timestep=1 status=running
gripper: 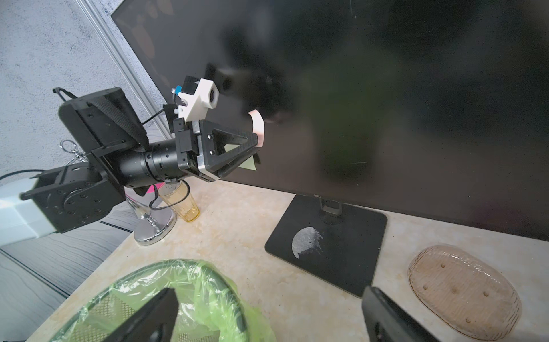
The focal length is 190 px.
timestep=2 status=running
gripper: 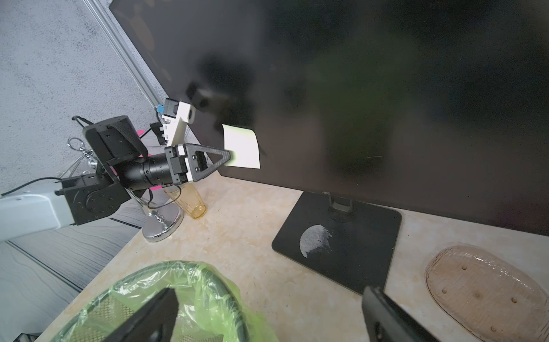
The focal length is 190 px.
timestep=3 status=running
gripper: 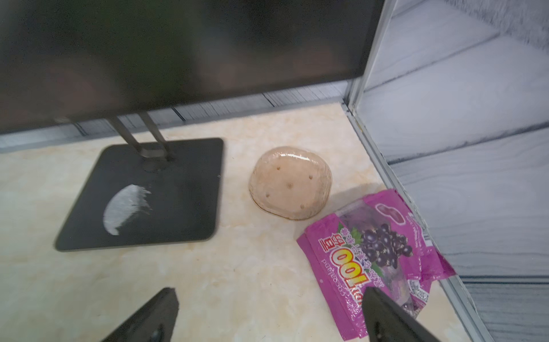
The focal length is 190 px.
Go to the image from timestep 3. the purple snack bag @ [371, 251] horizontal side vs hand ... right
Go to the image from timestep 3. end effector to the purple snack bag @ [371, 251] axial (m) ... 0.11
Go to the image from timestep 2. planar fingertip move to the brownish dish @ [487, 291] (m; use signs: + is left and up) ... -0.35, -0.20
